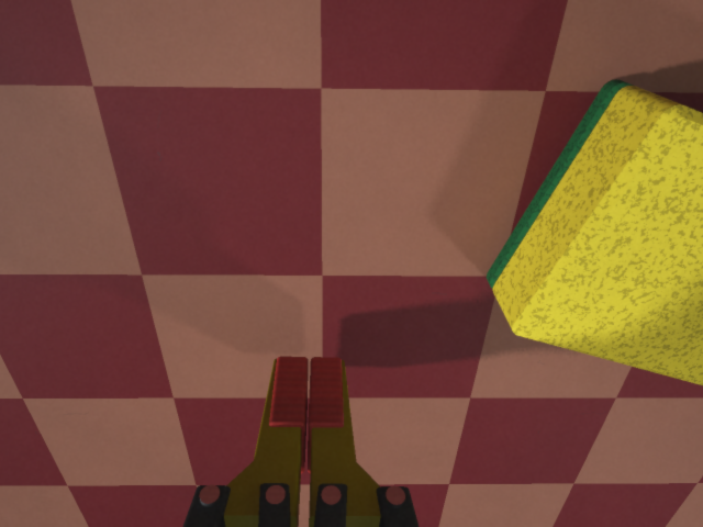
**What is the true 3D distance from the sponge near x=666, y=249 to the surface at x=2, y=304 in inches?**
7.7

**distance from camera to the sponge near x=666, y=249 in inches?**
4.5

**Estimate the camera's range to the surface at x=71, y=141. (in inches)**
4.8

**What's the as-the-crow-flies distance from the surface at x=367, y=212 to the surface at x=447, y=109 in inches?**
1.4

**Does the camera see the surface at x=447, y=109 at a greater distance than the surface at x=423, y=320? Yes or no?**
no

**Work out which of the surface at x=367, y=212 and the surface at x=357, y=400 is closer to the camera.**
surface at x=367, y=212

